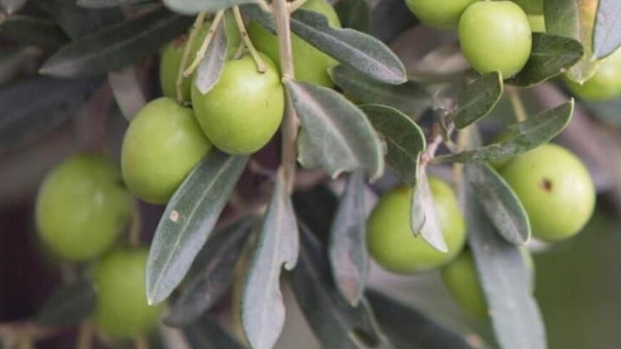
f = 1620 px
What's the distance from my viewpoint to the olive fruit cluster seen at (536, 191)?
It's about 324 millimetres away.

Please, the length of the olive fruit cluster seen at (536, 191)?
Estimated 46 millimetres.

